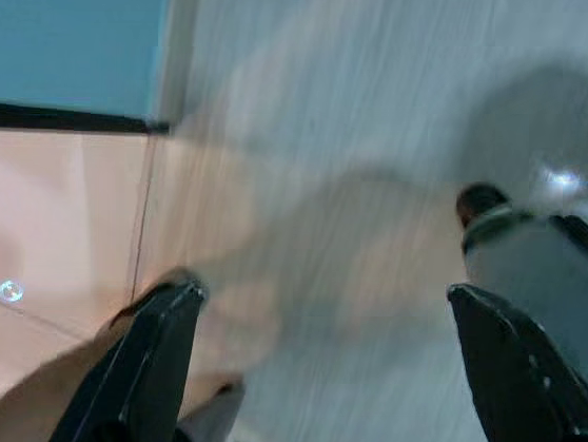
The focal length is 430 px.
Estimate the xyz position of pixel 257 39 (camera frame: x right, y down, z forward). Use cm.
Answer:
(-5.2, -25.9, 62.4)

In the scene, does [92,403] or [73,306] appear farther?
[73,306]

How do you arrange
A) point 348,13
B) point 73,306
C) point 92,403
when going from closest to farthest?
point 92,403 → point 348,13 → point 73,306

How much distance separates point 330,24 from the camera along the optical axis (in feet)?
1.950

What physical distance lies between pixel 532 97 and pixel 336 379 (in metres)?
0.471

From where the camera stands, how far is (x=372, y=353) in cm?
63.4

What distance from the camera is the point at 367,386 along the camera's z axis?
64.2cm

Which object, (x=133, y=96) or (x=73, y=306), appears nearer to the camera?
(x=133, y=96)

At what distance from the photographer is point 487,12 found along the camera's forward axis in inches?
21.22

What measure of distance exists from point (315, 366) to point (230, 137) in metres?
0.371

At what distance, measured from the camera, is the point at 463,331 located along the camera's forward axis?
0.354ft

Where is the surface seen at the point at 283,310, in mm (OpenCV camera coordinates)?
(-15, 138, 663)

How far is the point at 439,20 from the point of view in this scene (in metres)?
0.555

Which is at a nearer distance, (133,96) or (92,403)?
(92,403)

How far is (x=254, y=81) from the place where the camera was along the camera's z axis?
0.632 metres

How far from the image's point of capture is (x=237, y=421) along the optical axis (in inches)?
27.96

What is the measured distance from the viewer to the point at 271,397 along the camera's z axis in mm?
687

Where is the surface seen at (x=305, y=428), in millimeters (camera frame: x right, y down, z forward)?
(17, 329, 678)

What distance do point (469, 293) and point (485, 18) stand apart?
54.8 centimetres

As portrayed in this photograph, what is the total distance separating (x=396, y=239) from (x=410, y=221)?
1.28 inches

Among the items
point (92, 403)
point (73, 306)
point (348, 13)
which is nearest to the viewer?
point (92, 403)

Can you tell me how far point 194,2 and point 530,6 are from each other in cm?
45.0

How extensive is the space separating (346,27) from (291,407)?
1.865ft
